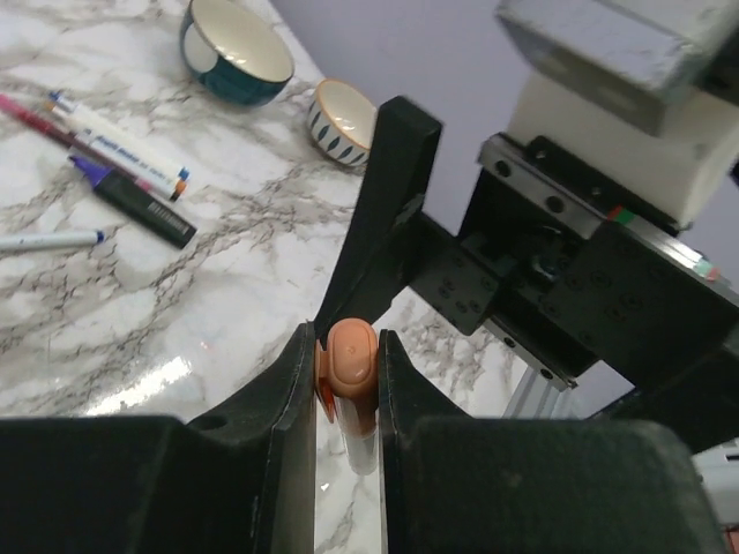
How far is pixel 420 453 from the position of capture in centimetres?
3.2

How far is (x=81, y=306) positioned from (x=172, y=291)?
0.201ft

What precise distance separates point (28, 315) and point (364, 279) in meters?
0.23

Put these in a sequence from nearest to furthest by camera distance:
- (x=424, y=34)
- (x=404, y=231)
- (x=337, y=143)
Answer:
1. (x=404, y=231)
2. (x=337, y=143)
3. (x=424, y=34)

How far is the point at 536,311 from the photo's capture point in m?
0.19

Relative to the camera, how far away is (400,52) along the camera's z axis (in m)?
0.64

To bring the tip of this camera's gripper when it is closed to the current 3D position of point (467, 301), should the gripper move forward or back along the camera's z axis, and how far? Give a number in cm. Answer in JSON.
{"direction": "forward", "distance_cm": 4.3}

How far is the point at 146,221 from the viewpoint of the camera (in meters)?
0.34

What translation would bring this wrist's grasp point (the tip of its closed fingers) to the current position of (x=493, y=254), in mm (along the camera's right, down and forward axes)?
(53, -30, 26)

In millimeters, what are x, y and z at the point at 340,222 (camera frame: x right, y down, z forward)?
(-37, -68, 510)

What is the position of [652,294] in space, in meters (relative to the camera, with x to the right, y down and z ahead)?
(0.078, 0.003, 0.125)

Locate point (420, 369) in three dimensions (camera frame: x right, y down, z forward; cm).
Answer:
(5.1, 9.2, 47.7)

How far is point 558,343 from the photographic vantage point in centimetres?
19.2

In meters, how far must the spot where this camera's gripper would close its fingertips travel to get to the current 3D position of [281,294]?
0.27

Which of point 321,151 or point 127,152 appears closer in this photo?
point 127,152

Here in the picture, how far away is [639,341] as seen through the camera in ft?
0.45

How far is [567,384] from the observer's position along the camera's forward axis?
0.19m

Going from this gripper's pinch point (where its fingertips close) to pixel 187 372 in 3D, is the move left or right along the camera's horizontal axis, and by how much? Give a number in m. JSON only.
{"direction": "left", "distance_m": 0.122}

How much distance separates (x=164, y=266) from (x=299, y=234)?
147 mm

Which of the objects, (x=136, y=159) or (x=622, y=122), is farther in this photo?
(x=136, y=159)

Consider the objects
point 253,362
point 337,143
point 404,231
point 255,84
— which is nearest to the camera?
point 404,231

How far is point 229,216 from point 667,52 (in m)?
0.38

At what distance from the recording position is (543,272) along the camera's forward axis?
0.552 ft

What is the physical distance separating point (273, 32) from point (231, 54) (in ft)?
0.33

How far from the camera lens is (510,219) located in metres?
0.17

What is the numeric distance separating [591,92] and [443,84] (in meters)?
0.57

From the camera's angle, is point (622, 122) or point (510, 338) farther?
point (510, 338)
